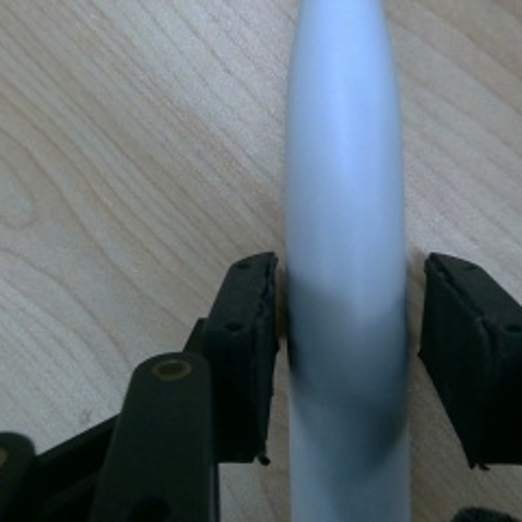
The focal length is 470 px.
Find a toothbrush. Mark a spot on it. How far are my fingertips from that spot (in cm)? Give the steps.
Where the fingertips would meet: at (347, 288), depth ~ 11.2 cm
Toothbrush: at (344, 168), depth ~ 8.2 cm
Forward = object depth - fingertip depth = 8.2 - 11.2 = -3.0 cm
Right of the fingertips ~ -0.3 cm
Down from the fingertips ~ -2.2 cm
Distance = sqrt(forward**2 + right**2 + down**2) = sqrt((-3.0)**2 + (-0.3)**2 + (-2.2)**2) = 3.7 cm
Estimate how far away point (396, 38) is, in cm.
10.9
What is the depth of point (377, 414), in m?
0.08
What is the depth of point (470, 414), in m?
0.08
